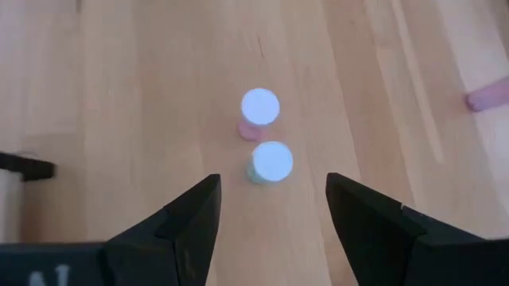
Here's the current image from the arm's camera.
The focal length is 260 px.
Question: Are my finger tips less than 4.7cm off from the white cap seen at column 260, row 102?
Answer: no

